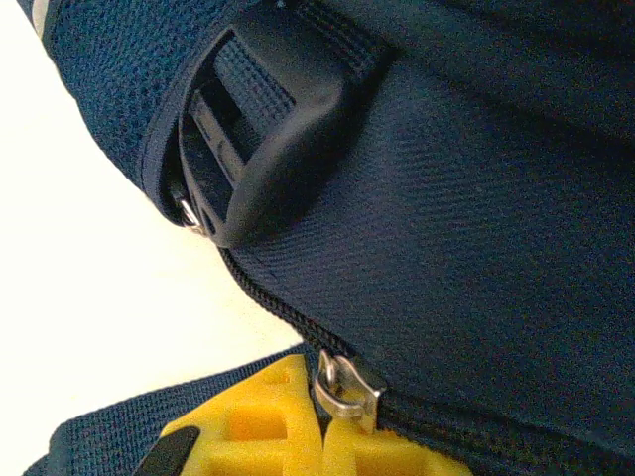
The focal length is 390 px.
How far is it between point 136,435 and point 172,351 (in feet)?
0.08

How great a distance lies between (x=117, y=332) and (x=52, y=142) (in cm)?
10.0

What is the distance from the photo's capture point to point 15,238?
0.16 m

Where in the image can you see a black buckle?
[264, 139]

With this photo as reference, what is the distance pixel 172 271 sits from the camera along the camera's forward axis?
0.442ft

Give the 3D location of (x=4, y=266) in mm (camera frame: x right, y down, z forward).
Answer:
(-125, 11, 153)

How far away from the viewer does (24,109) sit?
0.19m

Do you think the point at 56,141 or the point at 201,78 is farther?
the point at 56,141

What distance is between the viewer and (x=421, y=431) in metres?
0.06

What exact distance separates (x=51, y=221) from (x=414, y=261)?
0.16 metres

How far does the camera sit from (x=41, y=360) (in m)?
0.14

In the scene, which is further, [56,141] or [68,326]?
[56,141]

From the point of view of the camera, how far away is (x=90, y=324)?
135mm

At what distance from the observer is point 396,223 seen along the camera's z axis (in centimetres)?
5.6

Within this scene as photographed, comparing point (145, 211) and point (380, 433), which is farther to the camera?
point (145, 211)

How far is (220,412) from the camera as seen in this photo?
6.8cm

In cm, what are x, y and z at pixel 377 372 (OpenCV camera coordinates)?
(1.0, 2.2, 6.3)

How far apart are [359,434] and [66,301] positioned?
0.416ft
